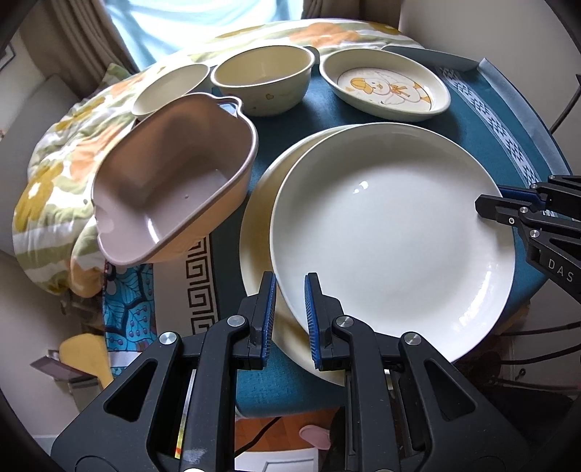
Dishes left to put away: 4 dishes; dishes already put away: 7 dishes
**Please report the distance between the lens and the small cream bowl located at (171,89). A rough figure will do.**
Its depth is about 24 centimetres.

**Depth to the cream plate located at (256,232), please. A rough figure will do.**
The camera is 14 centimetres from the cream plate located at (256,232).

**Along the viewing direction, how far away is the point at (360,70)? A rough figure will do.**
It's about 26 centimetres away.

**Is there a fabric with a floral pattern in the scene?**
Yes, a fabric with a floral pattern is visible in the background.

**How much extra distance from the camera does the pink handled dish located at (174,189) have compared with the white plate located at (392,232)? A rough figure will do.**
By about 6 centimetres.

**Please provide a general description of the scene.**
Several bowls and plates are arranged on a surface covered with a dark blue cloth, with black gripper parts visible in the foreground and at the right. Behind them lies a floral fabric, with curtains visible in the background.

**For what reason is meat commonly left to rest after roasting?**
Resting allows the meat to retain more of its juices when it is carved.

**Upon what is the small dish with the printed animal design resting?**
The dark blue cloth

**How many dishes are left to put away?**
4 dishes

